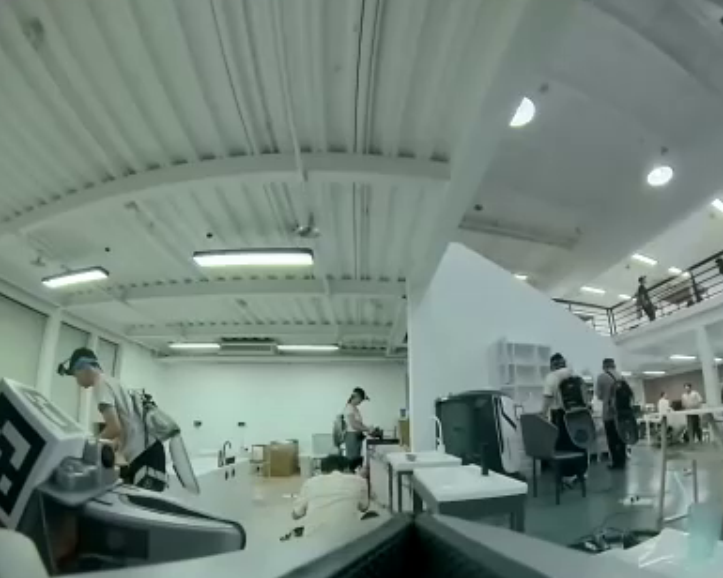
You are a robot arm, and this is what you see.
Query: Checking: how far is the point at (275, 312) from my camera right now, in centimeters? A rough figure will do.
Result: 442 cm from the camera.
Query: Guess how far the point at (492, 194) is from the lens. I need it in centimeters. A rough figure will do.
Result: About 545 cm.
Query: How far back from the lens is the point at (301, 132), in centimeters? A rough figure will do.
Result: Around 186 cm.
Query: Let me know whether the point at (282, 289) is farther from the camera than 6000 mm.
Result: no
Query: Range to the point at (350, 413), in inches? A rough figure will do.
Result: Roughly 138 in from the viewpoint.
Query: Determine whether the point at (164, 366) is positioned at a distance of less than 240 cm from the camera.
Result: no
